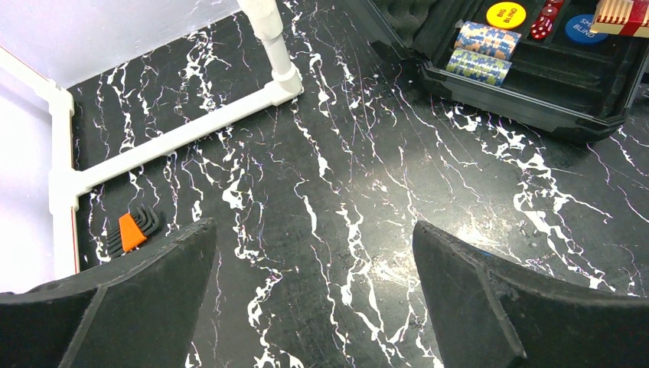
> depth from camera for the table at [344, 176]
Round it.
42 cm
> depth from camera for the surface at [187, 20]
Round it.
58 cm
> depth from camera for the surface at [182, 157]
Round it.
48 cm
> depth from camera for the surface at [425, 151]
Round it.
41 cm
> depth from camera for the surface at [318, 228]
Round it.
40 cm
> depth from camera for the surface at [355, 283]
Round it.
36 cm
